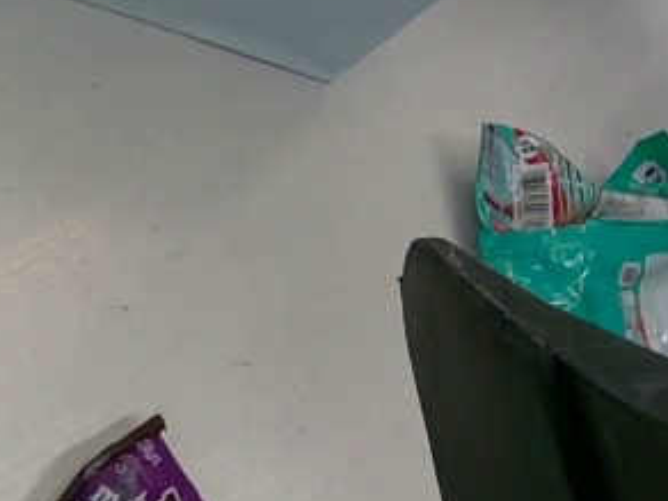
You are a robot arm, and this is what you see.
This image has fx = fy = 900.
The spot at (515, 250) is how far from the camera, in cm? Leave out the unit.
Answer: 46.7
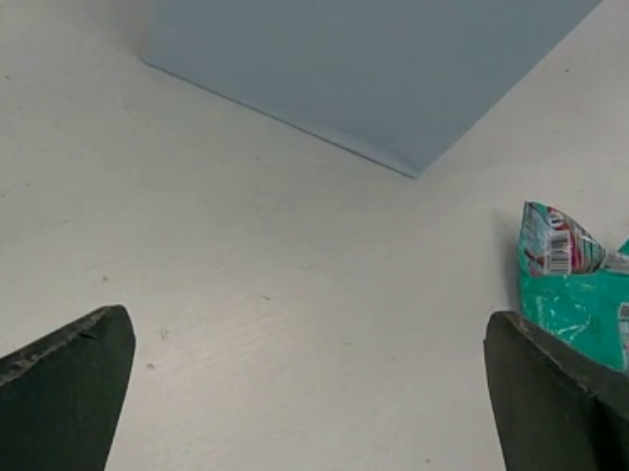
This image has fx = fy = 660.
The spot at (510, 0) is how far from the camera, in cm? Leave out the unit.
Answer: 34.7
